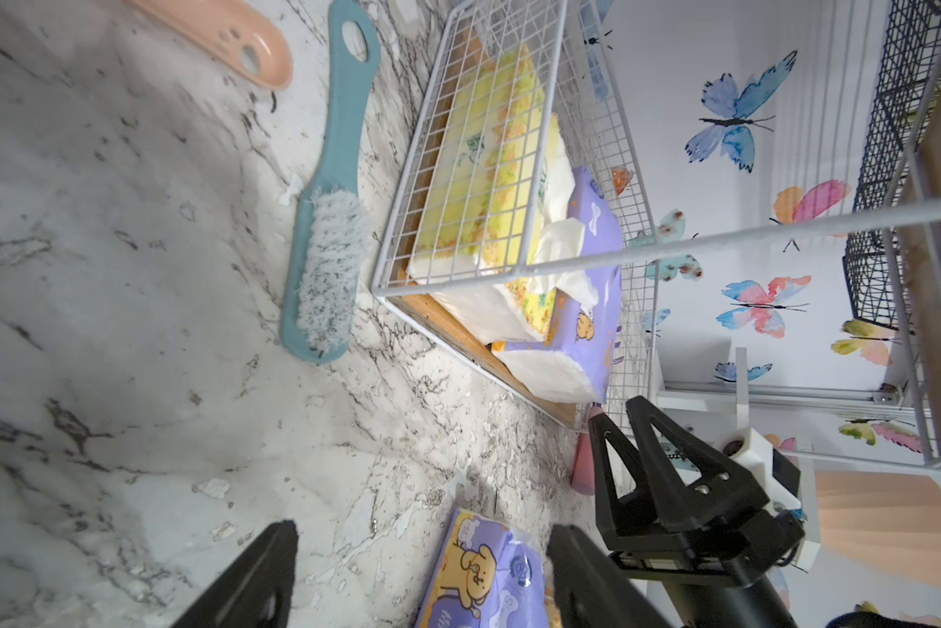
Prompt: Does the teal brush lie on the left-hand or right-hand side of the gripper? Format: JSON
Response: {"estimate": "left"}

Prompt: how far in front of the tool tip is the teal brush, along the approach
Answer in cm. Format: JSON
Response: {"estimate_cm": 9.3}

